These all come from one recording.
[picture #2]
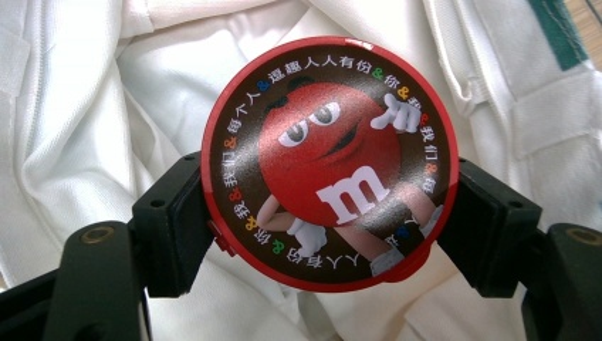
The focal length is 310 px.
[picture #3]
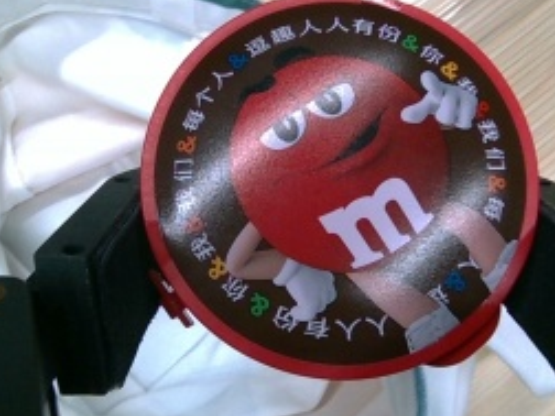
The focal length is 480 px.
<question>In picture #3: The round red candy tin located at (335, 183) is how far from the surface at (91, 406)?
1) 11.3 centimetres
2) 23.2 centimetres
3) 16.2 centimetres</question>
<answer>2)</answer>
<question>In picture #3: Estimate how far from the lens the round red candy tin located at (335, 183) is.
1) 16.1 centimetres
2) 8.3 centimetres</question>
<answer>2)</answer>
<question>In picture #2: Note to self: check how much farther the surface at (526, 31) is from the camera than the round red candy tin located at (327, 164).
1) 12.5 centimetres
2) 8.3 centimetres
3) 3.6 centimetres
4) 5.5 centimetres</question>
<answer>3)</answer>
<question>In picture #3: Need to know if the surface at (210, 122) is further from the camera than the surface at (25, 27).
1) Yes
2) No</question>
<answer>2)</answer>
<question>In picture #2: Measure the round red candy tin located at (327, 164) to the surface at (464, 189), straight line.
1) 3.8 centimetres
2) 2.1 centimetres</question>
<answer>1)</answer>
